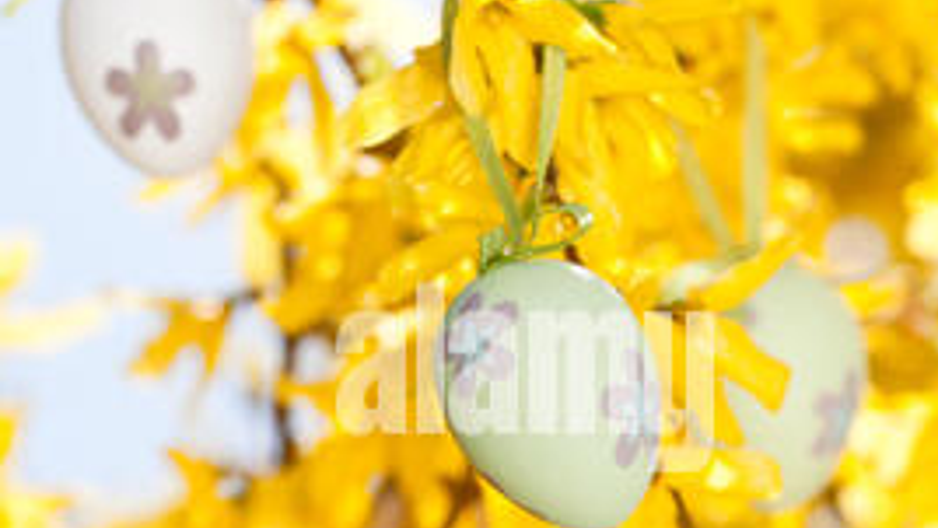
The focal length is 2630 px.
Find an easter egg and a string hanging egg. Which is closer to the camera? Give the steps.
Easter egg: pixel (551, 393), depth ≈ 49.1 cm
String hanging egg: pixel (148, 12), depth ≈ 61.1 cm
Depths: 49.1 < 61.1
Answer: easter egg
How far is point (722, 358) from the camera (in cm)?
53.6
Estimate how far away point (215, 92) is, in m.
0.622
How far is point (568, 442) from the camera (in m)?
0.491
